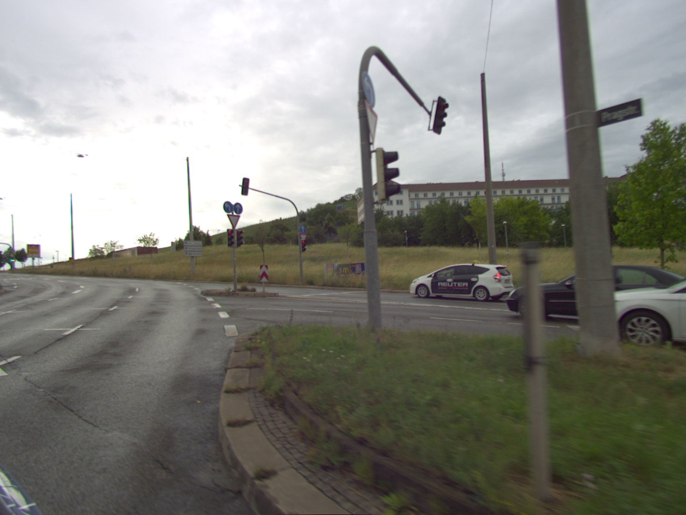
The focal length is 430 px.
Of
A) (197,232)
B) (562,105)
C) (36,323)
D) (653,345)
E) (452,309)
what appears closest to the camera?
(562,105)

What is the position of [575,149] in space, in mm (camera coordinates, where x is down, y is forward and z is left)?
(-1260, 5238, -2804)

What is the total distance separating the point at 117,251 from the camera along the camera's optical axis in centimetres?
7549

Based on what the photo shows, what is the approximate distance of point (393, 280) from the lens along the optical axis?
2694cm

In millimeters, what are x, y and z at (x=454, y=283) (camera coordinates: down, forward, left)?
(1118, 18919, -4892)

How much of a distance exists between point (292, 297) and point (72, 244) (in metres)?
54.9

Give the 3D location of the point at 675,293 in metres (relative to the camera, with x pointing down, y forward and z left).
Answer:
(0.55, 6.75, -5.13)

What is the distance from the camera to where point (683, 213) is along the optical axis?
20.0 meters

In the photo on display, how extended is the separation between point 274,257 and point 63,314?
52.8 meters

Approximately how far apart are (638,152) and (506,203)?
4638 cm

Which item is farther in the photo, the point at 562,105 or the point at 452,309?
the point at 452,309

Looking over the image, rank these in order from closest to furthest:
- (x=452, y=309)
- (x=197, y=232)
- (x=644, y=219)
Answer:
(x=452, y=309), (x=644, y=219), (x=197, y=232)

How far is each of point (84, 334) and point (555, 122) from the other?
11288 millimetres

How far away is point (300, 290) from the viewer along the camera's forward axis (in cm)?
2888

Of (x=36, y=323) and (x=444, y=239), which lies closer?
(x=36, y=323)

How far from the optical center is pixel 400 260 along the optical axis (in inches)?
1939

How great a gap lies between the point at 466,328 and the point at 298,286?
20001 mm

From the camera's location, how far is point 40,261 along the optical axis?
75767 mm

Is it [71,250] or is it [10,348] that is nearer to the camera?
[10,348]

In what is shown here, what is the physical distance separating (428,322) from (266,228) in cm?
4401

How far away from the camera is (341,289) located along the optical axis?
88.2 feet

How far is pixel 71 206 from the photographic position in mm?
63652

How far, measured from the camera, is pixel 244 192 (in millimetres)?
25921
